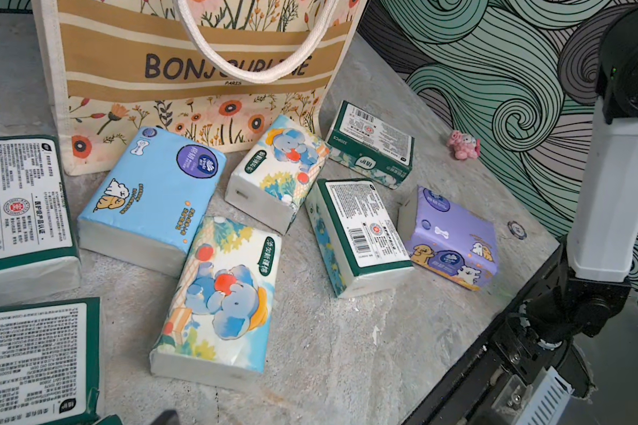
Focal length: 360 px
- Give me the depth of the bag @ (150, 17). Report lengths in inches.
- About 12.8 inches.
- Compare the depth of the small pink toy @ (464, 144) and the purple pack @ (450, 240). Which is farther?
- The small pink toy.
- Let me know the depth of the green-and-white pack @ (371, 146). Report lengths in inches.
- About 22.0 inches.
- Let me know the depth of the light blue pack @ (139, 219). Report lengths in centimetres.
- About 34.1 centimetres.
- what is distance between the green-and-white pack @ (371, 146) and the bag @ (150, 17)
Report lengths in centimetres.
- About 33.4 centimetres.
